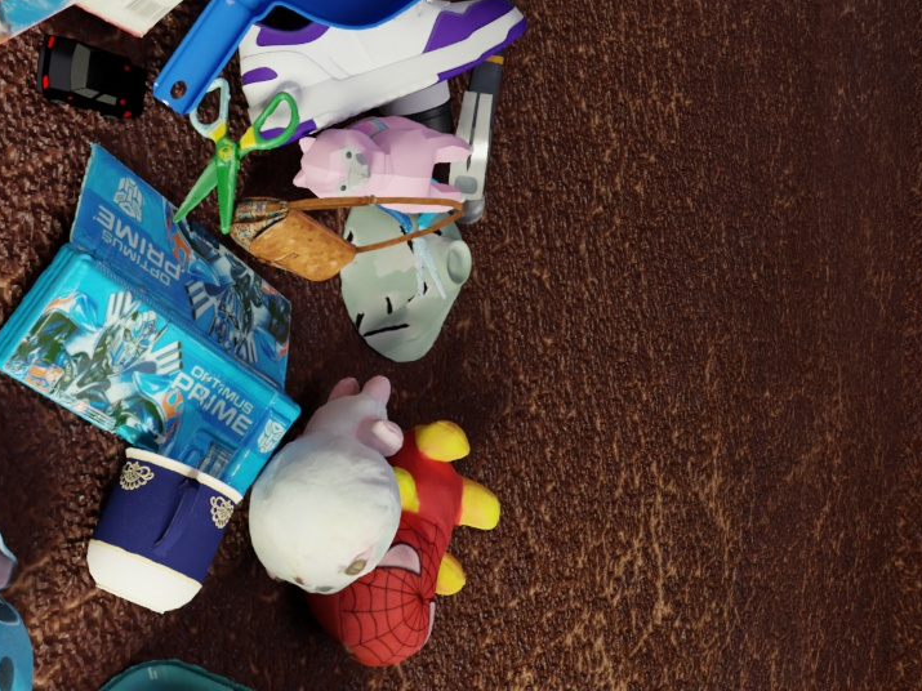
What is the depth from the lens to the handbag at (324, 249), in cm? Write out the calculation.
Edges: (232, 220), (461, 215)
Physical span across the line of sight: about 16.8 cm
Apparent span = sqrt((461 - 232)^2 + (220 - 215)^2) = 229 px
Focal length: about 1180 px
Depth = focal length * physical span / apparent span = 1180 * 16.8 / 229 = 86.6 cm
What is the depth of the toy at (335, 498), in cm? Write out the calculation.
Edges: (340, 380), (339, 591)
Physical span across the line of sight: about 16.2 cm
Apparent span = sqrt((340 - 339)^2 + (591 - 380)^2) = 211 px
Depth = focal length * physical span / apparent span = 1180 * 16.2 / 211 = 90.6 cm
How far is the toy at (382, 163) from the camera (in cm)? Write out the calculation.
Edges: (300, 146), (470, 151)
Physical span across the line of sight: about 13.3 cm
Apparent span = sqrt((470 - 300)^2 + (151 - 146)^2) = 170 px
Depth = focal length * physical span / apparent span = 1180 * 13.3 / 170 = 92.3 cm
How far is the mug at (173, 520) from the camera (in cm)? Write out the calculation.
Edges: (189, 465), (131, 602)
Physical span across the line of sight: about 9.9 cm
Apparent span = sqrt((189 - 131)^2 + (602 - 465)^2) = 149 px
Depth = focal length * physical span / apparent span = 1180 * 9.9 / 149 = 78.4 cm
